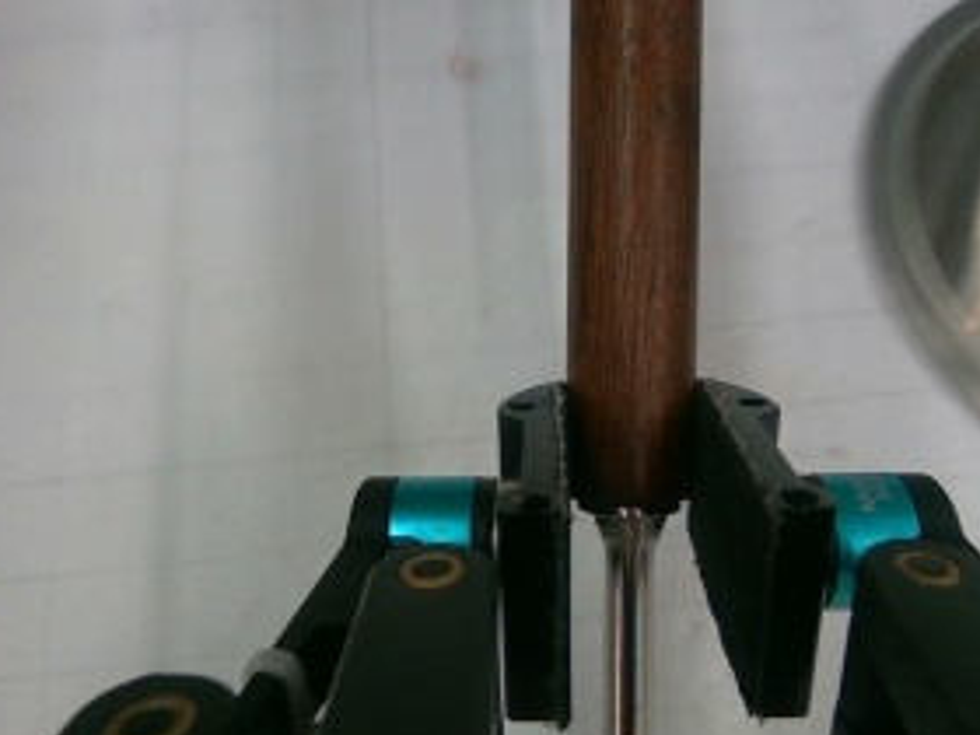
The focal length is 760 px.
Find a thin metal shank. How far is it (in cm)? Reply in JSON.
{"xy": [628, 530], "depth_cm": 8.7}
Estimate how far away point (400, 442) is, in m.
0.161
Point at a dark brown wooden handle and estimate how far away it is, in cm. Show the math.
Location: (638, 36)
Edges: (573, 253), (695, 255)
Span in the image = sqrt((695 - 573)^2 + (255 - 253)^2) = 122 px
Real span ≈ 1.5 cm
Distance = focal length * real span / span in the image = 760 * 1.5 / 122 = 9.3 cm
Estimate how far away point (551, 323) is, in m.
0.168
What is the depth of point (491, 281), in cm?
17.1
